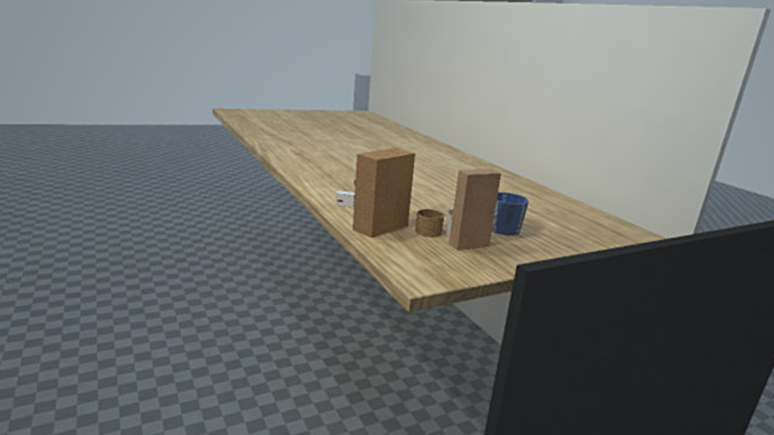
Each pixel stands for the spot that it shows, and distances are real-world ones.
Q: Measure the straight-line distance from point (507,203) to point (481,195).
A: ~13 cm
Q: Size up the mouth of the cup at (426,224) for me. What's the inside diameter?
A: ~6 cm
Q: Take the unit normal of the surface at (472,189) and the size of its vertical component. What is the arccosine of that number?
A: ~90 degrees
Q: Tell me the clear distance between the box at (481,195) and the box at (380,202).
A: ~13 cm
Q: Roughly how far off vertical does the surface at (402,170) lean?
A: ~0 degrees
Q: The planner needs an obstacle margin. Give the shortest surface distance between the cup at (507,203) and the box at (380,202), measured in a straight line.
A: ~19 cm
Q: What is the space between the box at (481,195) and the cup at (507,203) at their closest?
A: ~7 cm
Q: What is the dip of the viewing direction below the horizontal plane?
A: ~20 degrees
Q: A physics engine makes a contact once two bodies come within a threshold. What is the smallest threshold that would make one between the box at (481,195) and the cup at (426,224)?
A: ~4 cm
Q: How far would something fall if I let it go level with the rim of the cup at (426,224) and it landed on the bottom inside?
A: ~4 cm
